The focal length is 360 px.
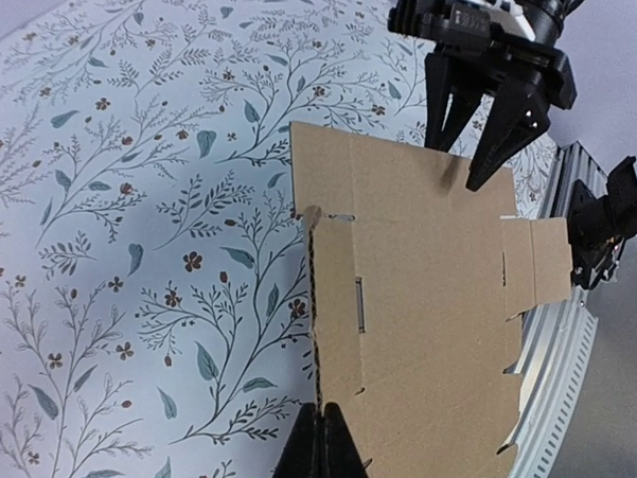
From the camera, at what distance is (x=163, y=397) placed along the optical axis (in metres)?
0.244

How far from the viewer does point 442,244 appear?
0.233m

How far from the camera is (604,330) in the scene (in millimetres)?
407

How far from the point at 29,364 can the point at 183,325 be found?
141 millimetres

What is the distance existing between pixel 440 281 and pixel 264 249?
0.153 metres

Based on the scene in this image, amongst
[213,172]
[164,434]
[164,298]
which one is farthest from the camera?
[213,172]

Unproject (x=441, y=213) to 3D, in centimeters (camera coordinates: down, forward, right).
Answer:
(-1.7, 23.4, 8.3)

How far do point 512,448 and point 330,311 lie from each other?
0.292m

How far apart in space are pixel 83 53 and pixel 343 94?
32.5 centimetres

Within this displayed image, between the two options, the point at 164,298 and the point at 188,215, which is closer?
the point at 164,298

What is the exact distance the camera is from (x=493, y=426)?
0.272 metres

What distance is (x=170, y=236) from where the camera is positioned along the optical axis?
291 millimetres

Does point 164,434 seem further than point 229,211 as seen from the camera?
No

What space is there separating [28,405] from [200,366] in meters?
0.156

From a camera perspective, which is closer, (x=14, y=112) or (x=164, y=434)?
(x=164, y=434)

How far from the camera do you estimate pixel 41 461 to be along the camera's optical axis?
0.624ft

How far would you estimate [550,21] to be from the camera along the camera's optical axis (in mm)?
175

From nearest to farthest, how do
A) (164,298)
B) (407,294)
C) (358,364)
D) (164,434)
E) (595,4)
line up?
(358,364) < (407,294) < (164,434) < (164,298) < (595,4)

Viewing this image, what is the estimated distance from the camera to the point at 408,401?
20.7 cm

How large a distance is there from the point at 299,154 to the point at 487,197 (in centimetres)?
18.0

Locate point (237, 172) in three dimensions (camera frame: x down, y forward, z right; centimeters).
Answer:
(-6.3, 33.1, -7.6)

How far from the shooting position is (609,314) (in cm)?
42.2

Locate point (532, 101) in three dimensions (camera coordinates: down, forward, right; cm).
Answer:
(-8.1, 17.8, 12.7)
